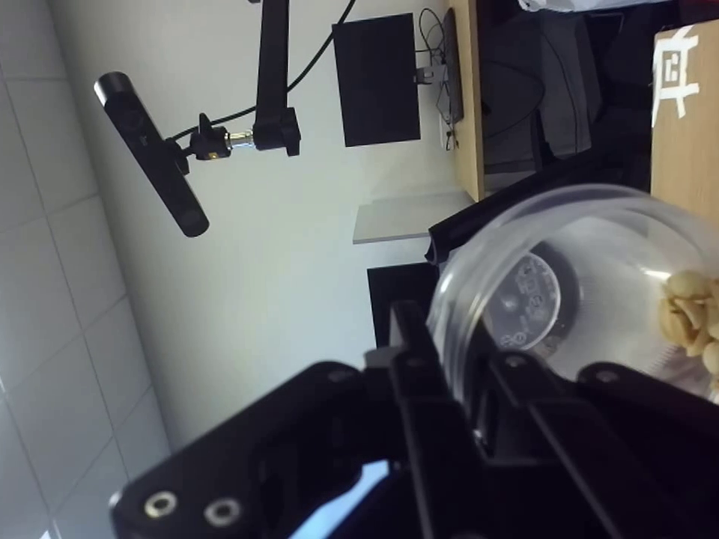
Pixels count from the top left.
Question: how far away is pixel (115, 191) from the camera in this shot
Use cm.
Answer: 310.6 cm

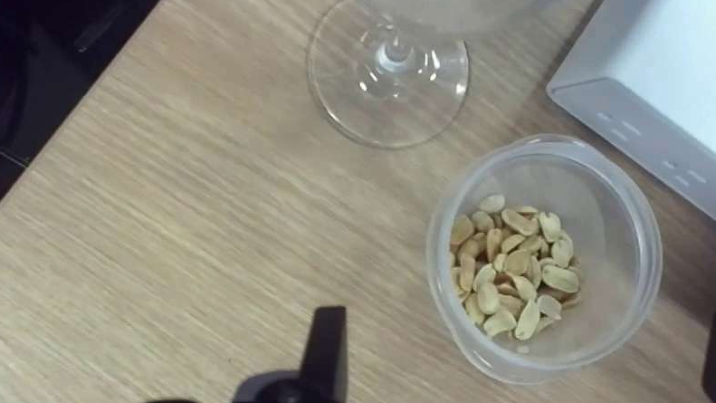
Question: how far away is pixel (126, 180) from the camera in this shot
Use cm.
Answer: 30.9 cm

